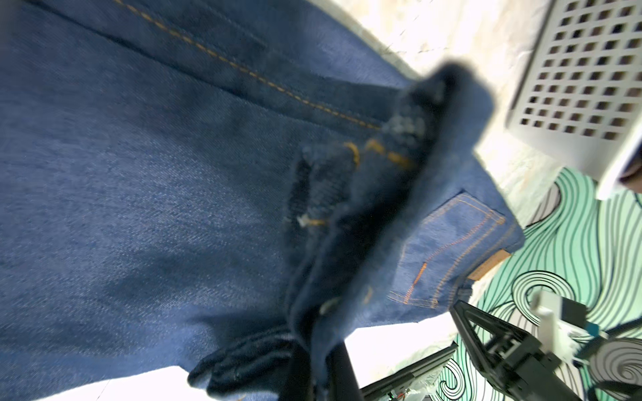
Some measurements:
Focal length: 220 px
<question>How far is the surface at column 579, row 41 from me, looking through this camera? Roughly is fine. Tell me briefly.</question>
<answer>Depth: 20 centimeters.</answer>
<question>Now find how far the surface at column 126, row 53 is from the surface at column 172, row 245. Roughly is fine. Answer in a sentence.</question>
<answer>My estimate is 8 centimeters.</answer>
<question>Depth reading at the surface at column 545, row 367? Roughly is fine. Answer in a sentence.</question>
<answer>The surface at column 545, row 367 sits about 25 centimeters away.</answer>
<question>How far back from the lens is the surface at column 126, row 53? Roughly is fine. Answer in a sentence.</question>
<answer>The depth is 8 centimeters.</answer>
